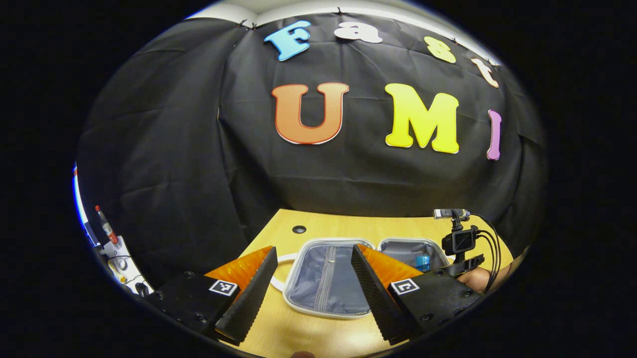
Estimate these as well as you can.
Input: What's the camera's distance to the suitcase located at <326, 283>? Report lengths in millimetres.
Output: ~281 mm
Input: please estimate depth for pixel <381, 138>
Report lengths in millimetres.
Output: ~518 mm
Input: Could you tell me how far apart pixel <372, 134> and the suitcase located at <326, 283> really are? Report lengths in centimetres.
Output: ~53.8 cm
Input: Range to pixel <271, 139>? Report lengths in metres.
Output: ~0.594 m
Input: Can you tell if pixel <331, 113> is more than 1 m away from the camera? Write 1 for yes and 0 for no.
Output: 0
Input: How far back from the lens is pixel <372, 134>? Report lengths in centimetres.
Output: ~52.0 cm
